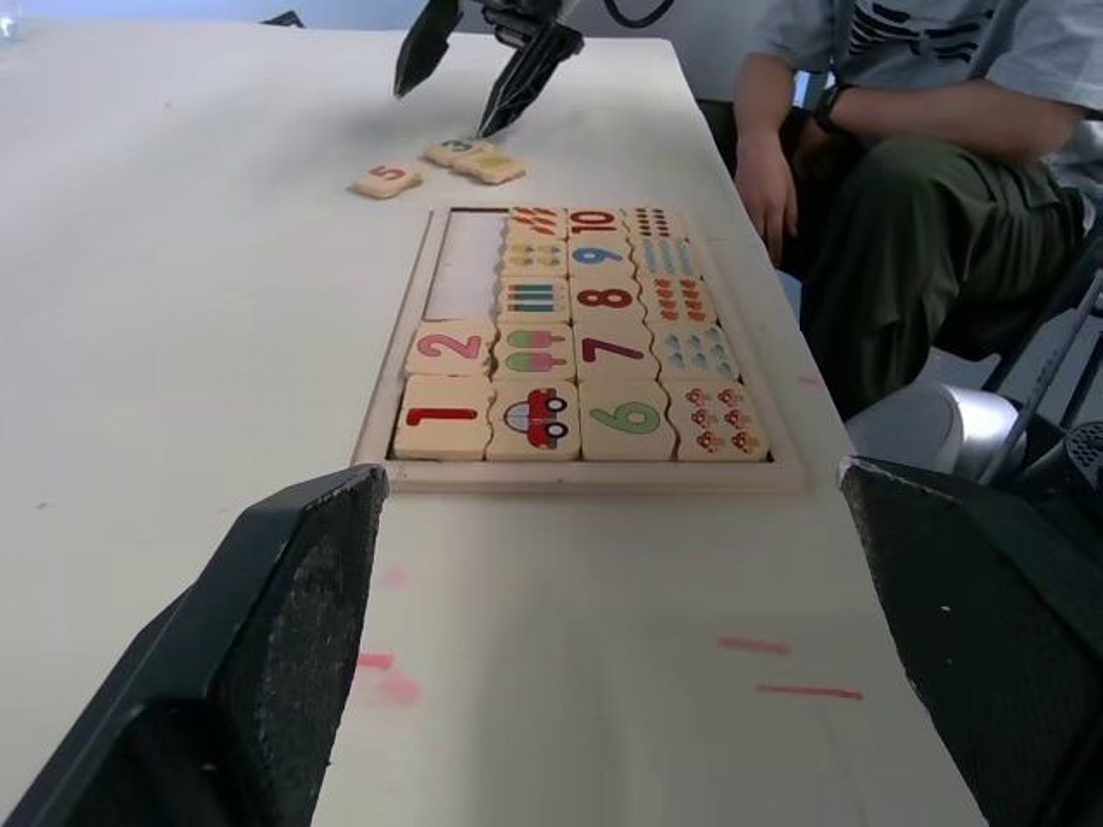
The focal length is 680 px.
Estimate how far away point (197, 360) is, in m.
0.243
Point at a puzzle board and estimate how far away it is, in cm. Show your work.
Location: (573, 354)
Edges: (388, 349), (752, 349)
Apparent size = 752 − 388 = 364 px
Actual size ≈ 13.6 cm
Distance = focal length × actual size ÷ apparent size = 680 × 13.6 ÷ 364 = 25.4 cm
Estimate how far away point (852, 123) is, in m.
0.870
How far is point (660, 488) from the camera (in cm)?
20.0
